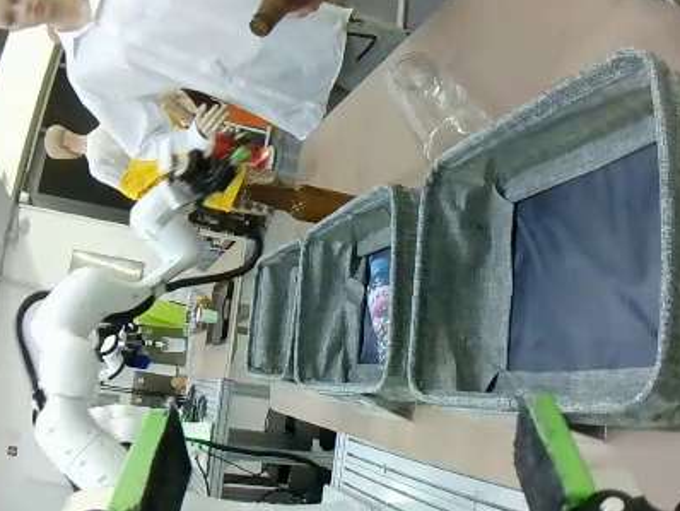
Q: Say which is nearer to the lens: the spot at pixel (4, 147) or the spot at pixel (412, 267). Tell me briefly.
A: Looks like the spot at pixel (412, 267).
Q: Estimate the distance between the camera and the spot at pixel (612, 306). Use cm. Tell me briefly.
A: I'd estimate 43cm.
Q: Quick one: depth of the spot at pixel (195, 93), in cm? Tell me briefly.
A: It's about 168cm away.
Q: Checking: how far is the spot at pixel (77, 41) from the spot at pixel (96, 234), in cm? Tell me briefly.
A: Somewhere around 397cm.
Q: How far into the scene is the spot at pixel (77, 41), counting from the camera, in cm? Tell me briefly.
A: Estimated at 143cm.
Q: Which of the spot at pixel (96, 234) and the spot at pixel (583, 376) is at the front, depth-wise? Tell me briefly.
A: Closer: the spot at pixel (583, 376)
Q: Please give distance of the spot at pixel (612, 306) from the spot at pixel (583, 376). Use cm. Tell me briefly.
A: About 6cm, straight-line.
